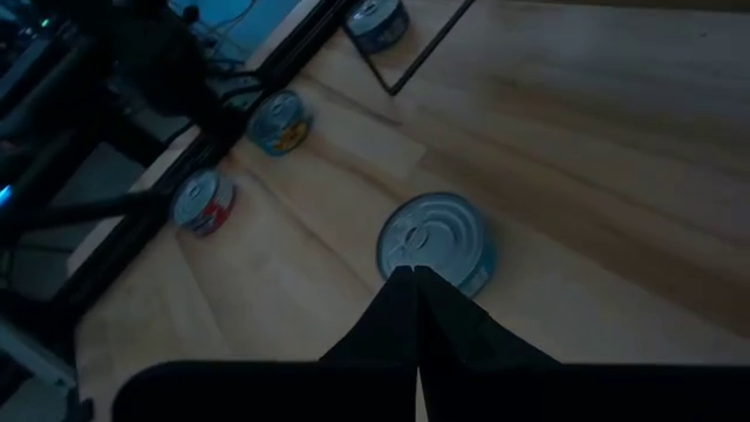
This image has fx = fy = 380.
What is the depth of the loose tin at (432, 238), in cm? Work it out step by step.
Physical span ≈ 8.9 cm
Endpoints: (381, 228), (495, 252)
Apparent span = √((495 - 381)² + (252 - 228)²) = 116 px
Depth = focal length · physical span / apparent span = 380 · 8.9 / 116 = 29.2 cm
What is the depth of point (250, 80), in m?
0.569
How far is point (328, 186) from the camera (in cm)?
41.1
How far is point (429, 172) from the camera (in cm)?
35.2
